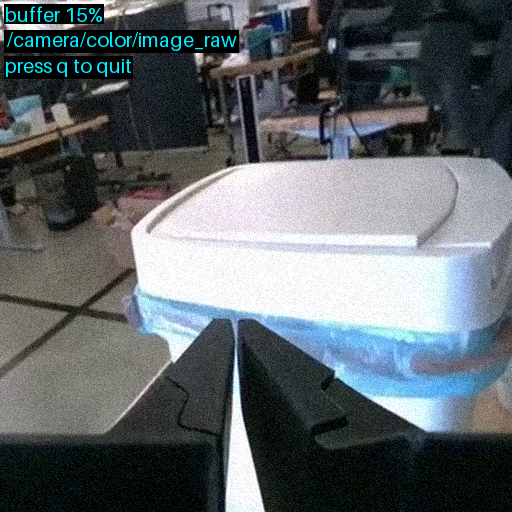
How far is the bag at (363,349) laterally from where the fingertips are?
Right 7.0 centimetres.

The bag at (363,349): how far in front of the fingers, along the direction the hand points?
9.5 centimetres.

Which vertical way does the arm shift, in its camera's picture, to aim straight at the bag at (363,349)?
Down.

